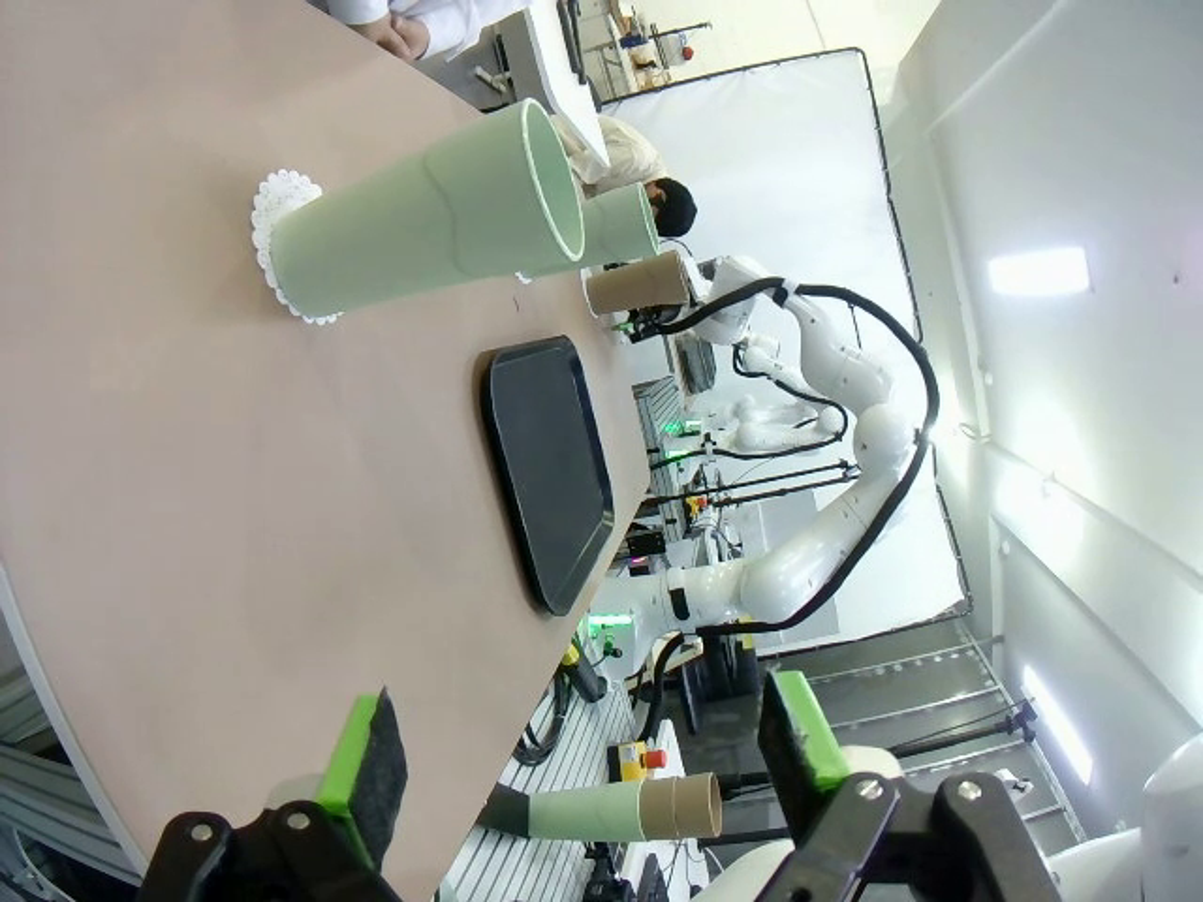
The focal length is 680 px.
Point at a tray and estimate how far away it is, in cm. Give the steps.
Position in the image: (549, 472)
Endpoints: (520, 343), (579, 594)
Span in the image = sqrt((579 - 520)^2 + (594 - 343)^2) = 258 px
Real span ≈ 28.8 cm
Distance = focal length * real span / span in the image = 680 * 28.8 / 258 = 75.9 cm
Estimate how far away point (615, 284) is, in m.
1.20
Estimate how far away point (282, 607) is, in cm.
29.8
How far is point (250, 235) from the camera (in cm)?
31.7
